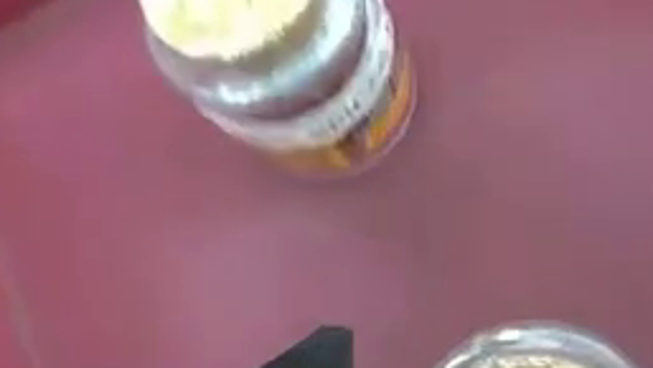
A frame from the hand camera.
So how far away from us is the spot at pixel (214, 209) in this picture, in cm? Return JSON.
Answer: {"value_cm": 19.0}
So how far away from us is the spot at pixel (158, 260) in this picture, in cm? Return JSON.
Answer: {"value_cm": 19.2}
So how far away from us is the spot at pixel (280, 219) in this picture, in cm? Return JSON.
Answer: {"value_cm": 18.5}
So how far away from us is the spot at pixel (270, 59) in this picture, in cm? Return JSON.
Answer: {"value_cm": 13.4}
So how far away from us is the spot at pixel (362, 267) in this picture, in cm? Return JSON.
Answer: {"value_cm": 17.8}
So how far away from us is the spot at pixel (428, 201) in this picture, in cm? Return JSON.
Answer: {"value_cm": 17.8}
